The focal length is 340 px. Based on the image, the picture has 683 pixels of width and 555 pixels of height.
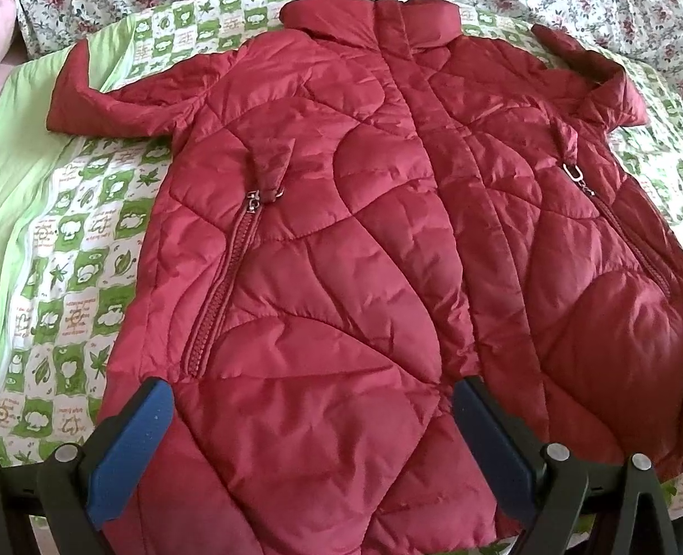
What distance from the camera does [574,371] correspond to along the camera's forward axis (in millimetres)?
187

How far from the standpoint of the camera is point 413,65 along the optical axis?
0.38 meters

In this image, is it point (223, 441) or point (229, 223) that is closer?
point (223, 441)

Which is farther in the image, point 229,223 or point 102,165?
point 102,165

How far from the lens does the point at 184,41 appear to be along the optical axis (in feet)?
1.42

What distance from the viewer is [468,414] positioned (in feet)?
0.32

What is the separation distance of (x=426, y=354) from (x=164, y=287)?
0.17 meters

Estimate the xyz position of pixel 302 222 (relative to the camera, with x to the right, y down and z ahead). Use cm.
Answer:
(-2.7, -3.9, 24.2)

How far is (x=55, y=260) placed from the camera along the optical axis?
0.25 metres

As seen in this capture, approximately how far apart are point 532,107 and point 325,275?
0.32m

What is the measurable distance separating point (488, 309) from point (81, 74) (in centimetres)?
53.2

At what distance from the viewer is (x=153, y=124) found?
27.7 centimetres

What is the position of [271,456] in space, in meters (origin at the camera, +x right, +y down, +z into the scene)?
(-0.034, 0.092, 0.156)

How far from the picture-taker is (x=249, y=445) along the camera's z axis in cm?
15.8

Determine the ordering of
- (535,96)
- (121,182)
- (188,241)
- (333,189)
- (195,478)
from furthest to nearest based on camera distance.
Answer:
(535,96)
(121,182)
(333,189)
(188,241)
(195,478)

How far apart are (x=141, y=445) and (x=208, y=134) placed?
0.28 metres

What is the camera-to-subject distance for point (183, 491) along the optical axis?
0.446 feet

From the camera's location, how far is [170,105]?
28.2 cm

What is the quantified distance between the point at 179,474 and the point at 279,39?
43.2 cm

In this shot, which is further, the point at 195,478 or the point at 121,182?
the point at 121,182

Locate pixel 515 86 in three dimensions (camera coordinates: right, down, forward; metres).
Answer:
(0.226, -0.240, 0.349)

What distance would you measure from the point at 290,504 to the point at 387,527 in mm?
57

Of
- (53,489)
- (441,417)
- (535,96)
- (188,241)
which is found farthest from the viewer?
(535,96)
